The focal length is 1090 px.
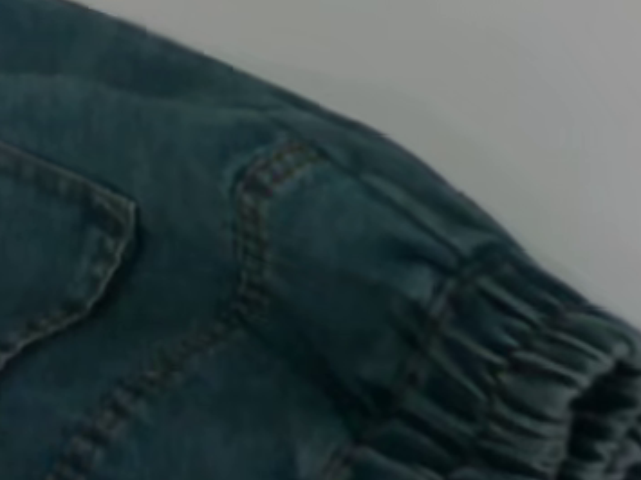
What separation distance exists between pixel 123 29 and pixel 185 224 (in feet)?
0.383

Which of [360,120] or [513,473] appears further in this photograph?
[360,120]

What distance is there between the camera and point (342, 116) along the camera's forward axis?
1.127 feet

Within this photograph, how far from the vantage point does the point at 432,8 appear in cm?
39.3

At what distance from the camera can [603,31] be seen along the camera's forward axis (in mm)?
369

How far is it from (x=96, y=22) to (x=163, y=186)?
4.40 inches

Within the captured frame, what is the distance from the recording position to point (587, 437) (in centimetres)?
27.1

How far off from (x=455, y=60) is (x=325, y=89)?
0.046m

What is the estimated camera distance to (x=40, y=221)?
33.7 centimetres

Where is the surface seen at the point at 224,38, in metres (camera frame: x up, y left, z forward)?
(0.075, 0.036, 0.408)

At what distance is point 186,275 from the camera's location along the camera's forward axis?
321mm

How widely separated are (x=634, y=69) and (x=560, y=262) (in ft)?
0.256

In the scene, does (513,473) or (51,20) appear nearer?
(513,473)

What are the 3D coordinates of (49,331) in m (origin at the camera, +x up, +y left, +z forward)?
(-0.026, 0.078, 0.317)

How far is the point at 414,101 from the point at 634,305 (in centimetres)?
10.6

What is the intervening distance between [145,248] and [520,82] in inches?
5.40

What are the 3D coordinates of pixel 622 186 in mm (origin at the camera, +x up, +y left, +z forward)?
(16, -92, 334)

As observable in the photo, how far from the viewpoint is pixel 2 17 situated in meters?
0.423

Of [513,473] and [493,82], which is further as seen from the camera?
[493,82]

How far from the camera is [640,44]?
14.30 inches

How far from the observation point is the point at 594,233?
12.87 inches
